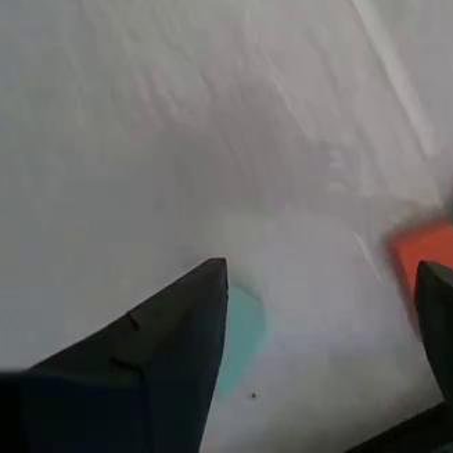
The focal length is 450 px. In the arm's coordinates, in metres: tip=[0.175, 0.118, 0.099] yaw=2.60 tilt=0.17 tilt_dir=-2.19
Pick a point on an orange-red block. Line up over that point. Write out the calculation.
Orange-red block: at (428, 251)
Going straight down, the gripper lands at: (302, 197)
Offset right in the picture ≈ 0.059 m
Offset up in the picture ≈ -0.024 m
Picture right, in the arm's axes = (cos(yaw), sin(yaw)) = (cos(2.60), sin(2.60)) = (-0.857, 0.516)
Picture up, in the arm's axes = (-sin(yaw), cos(yaw)) = (-0.516, -0.857)
Move = offset right × picture right + offset up × picture up = 0.059 × (-0.857, 0.516) + (-0.024) × (-0.516, -0.857) = (-0.038, 0.051) m
Target = tip + move = (0.175, 0.118) + (-0.038, 0.051) = (0.137, 0.169) m
Length of the move = √((-0.038)² + 0.051²) = 0.064 m
Lined up already (within 0.02 m)? 0.064 ≥ 0.02, so no
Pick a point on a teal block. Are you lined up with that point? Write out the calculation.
Teal block: at (244, 335)
Going straight down, the gripper lands at: (302, 197)
Offset right in the picture ≈ -0.029 m
Offset up in the picture ≈ -0.069 m
Picture right, in the arm's axes = (cos(yaw), sin(yaw)) = (cos(2.60), sin(2.60)) = (-0.857, 0.516)
Picture up, in the arm's axes = (-sin(yaw), cos(yaw)) = (-0.516, -0.857)
Move = offset right × picture right + offset up × picture up = -0.029 × (-0.857, 0.516) + (-0.069) × (-0.516, -0.857) = (0.060, 0.044) m
Target = tip + move = (0.175, 0.118) + (0.060, 0.044) = (0.235, 0.162) m
Length of the move = √(0.060² + 0.044²) = 0.074 m
Lined up (within 0.02 m)? 0.074 ≥ 0.02, so no
